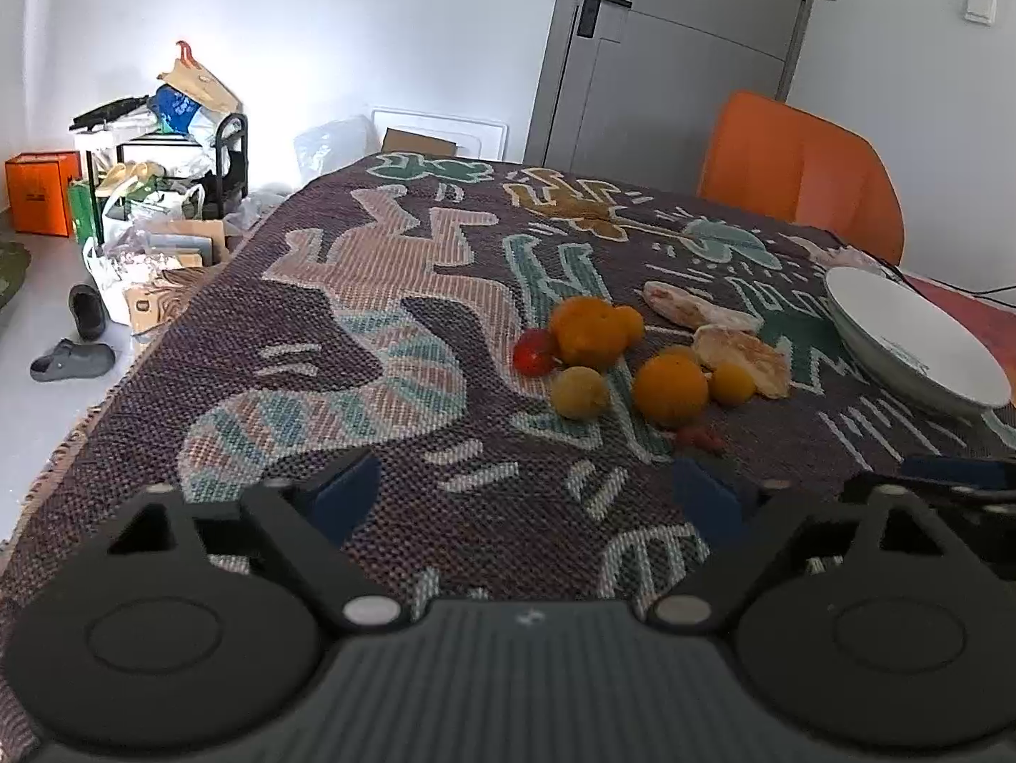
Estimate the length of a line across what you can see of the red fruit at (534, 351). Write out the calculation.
Physical size ≈ 2.5 cm
Opposite edges: (534, 328), (534, 376)
Size in the image = 376 − 328 = 48 px
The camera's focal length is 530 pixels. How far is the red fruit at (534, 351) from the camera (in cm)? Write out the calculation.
Distance from the camera = focal length × physical size ÷ size in the image = 530 × 2.5 ÷ 48 = 27.6 cm
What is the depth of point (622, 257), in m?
0.418
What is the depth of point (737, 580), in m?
0.064
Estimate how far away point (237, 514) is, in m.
0.081
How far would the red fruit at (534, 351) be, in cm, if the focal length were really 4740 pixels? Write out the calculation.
Distance from the camera = focal length × physical size ÷ size in the image = 4740 × 2.5 ÷ 48 = 246.9 cm
